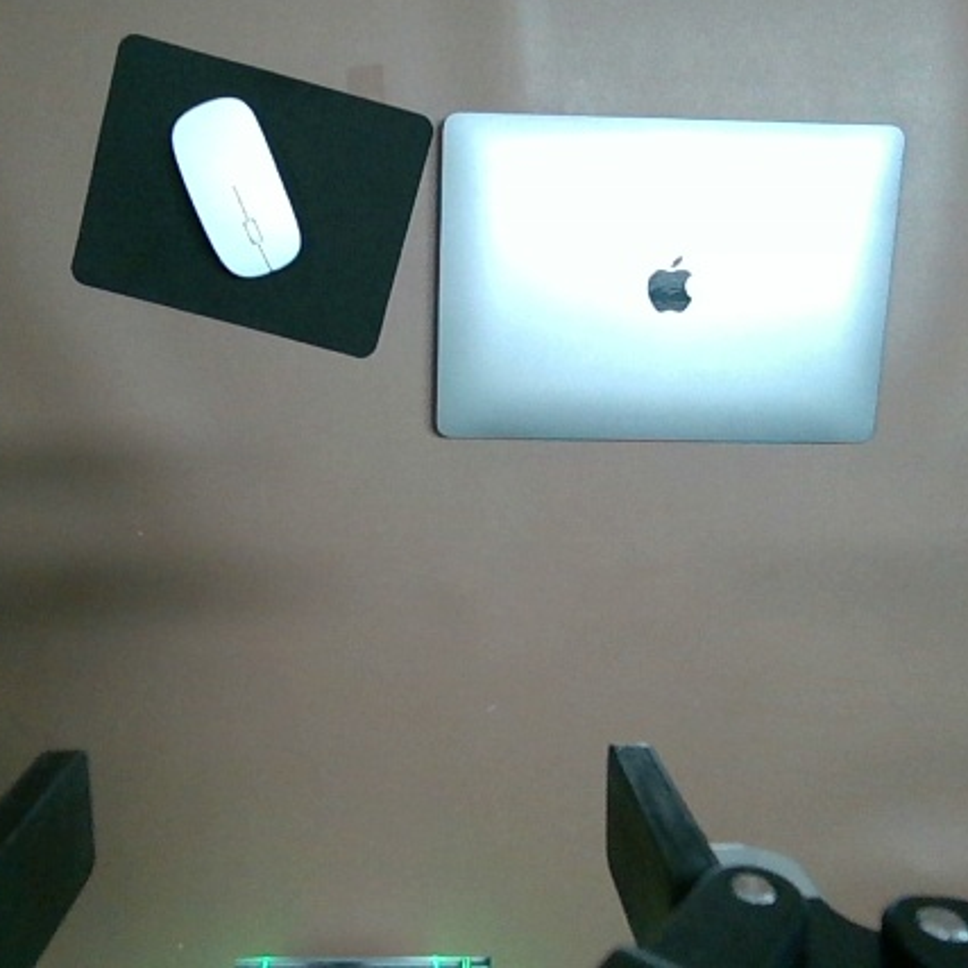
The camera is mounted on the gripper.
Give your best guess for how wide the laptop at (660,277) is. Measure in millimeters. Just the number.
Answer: 209
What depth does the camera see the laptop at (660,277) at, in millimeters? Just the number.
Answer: 584
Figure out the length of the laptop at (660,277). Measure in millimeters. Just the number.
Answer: 302
